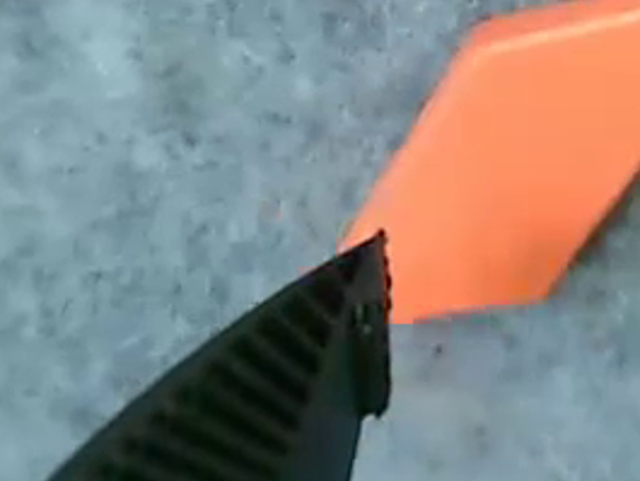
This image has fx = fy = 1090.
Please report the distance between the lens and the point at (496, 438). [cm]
16.2 cm

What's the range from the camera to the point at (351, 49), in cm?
13.4 cm

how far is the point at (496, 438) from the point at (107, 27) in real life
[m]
0.080 m

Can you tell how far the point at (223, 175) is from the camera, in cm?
14.5 cm

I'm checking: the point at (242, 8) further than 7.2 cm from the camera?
yes

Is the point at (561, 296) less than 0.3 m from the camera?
yes

